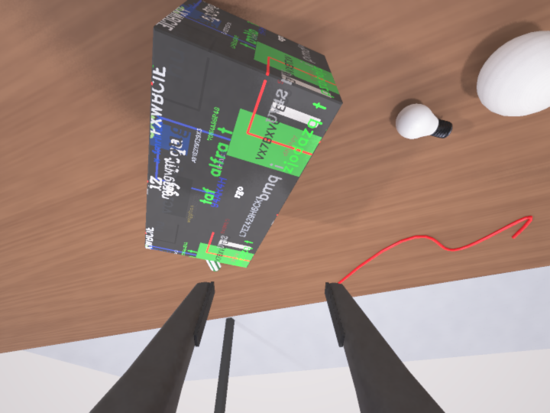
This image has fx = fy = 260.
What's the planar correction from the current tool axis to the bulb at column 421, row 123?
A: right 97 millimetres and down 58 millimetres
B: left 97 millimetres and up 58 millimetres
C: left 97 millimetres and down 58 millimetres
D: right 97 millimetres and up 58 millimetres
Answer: D: right 97 millimetres and up 58 millimetres
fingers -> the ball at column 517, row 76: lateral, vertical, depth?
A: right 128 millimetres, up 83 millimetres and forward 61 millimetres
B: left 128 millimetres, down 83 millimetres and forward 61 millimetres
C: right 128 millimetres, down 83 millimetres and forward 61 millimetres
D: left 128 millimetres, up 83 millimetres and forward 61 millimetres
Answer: A: right 128 millimetres, up 83 millimetres and forward 61 millimetres
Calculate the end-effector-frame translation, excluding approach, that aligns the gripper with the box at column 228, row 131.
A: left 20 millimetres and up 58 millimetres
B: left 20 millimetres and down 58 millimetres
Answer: A: left 20 millimetres and up 58 millimetres
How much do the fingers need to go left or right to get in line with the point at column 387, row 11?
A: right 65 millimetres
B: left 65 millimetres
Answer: A: right 65 millimetres
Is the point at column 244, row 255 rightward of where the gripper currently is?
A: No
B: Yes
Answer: A: No
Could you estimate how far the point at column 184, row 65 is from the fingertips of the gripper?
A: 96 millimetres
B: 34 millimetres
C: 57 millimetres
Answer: A: 96 millimetres
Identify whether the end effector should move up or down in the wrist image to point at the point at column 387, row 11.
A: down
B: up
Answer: B: up
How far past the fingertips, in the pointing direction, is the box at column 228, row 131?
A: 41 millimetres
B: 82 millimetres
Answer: A: 41 millimetres
